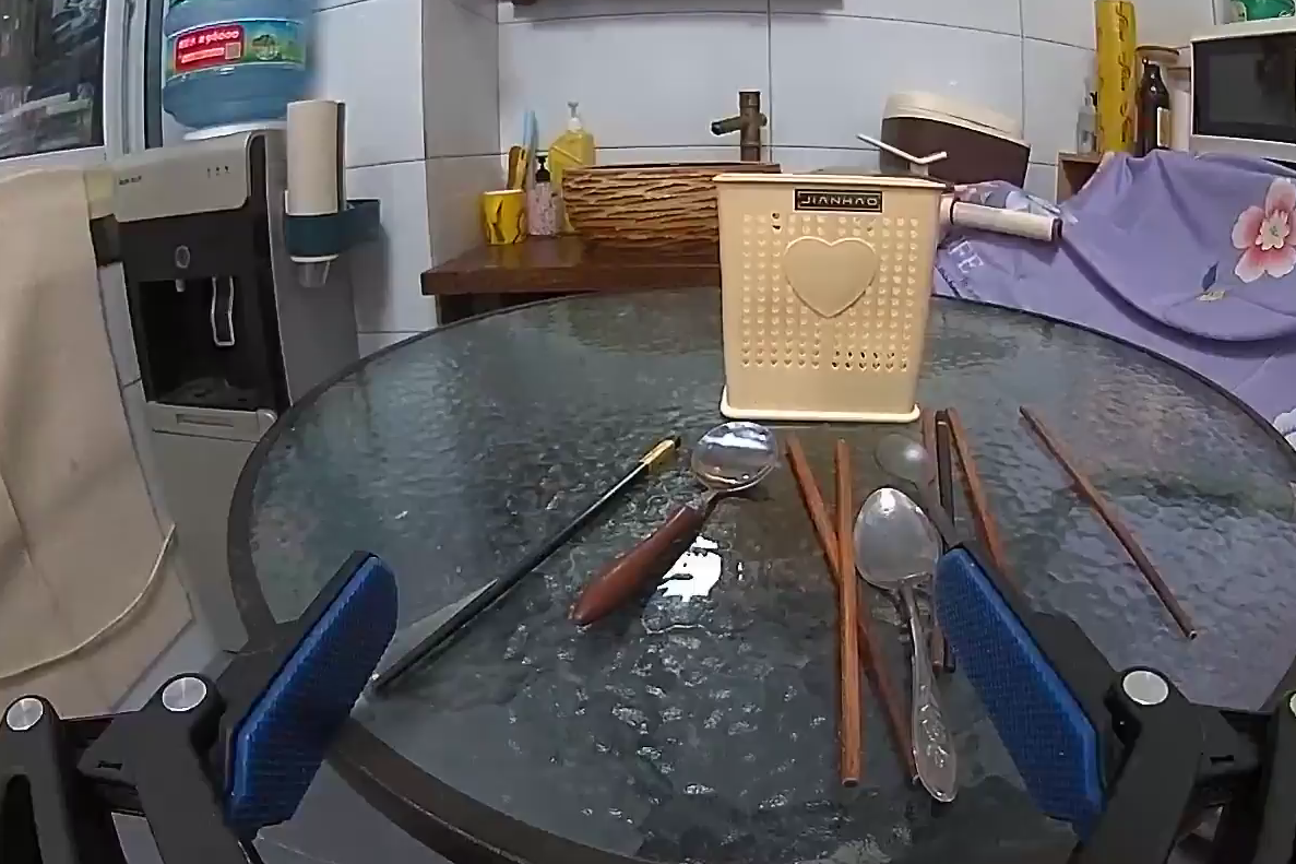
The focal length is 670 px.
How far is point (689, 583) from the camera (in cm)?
27.1
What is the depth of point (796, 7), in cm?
128.2
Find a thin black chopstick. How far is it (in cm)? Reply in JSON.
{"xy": [524, 564], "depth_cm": 27.8}
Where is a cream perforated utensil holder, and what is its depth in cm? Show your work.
Pixel: (821, 304)
Edges: (722, 297), (930, 297)
Size in pixels = 930 - 722 = 208 px
True size: about 13.1 cm
Distance = focal length * true size / size in pixels = 670 * 13.1 / 208 = 42.2 cm
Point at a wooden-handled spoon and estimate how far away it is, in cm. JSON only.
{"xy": [672, 531], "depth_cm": 29.0}
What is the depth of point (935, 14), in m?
1.260
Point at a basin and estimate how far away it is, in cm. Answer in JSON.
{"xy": [639, 203], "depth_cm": 100.9}
